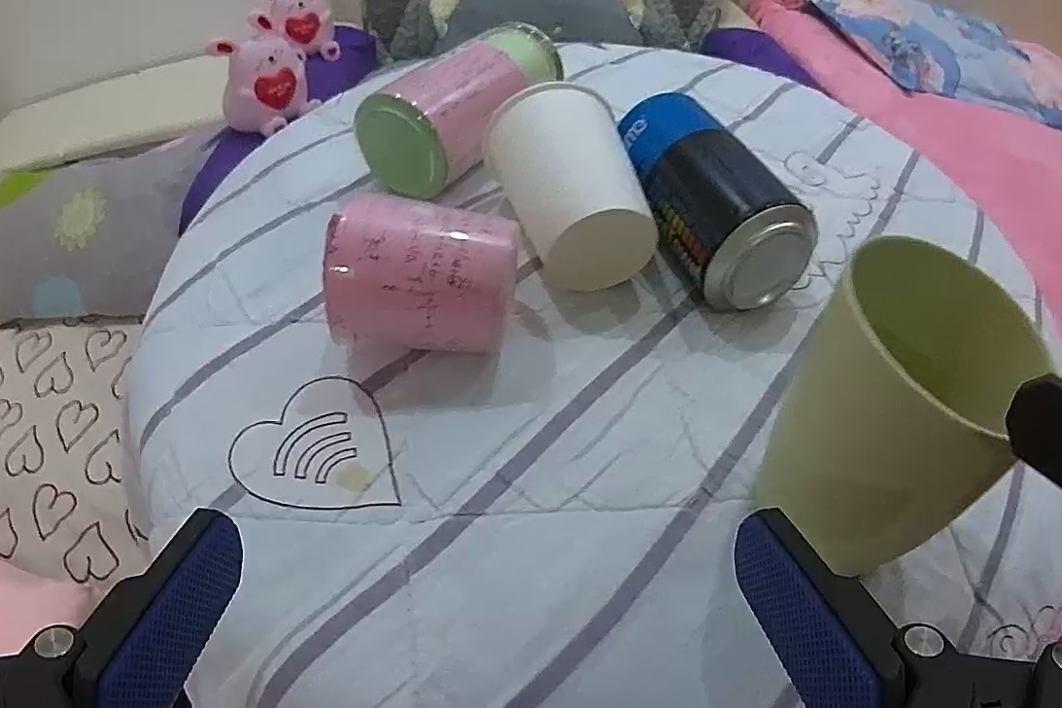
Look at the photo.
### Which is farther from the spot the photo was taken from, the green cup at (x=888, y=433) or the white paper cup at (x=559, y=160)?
The white paper cup

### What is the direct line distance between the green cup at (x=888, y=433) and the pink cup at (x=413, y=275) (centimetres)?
16.1 cm

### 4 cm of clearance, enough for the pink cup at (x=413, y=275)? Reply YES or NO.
NO

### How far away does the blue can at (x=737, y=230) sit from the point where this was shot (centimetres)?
23.0 cm

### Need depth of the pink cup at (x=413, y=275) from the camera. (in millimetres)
213 mm

